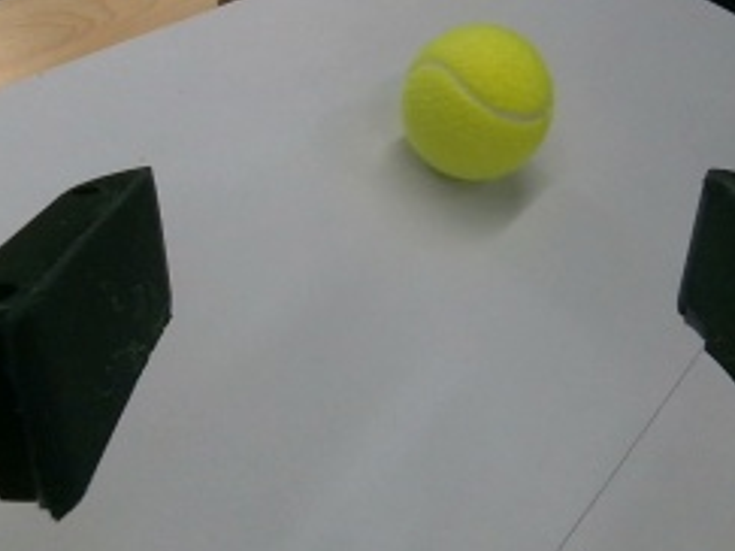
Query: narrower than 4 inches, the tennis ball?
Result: Yes
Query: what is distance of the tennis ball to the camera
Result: 10.2 inches
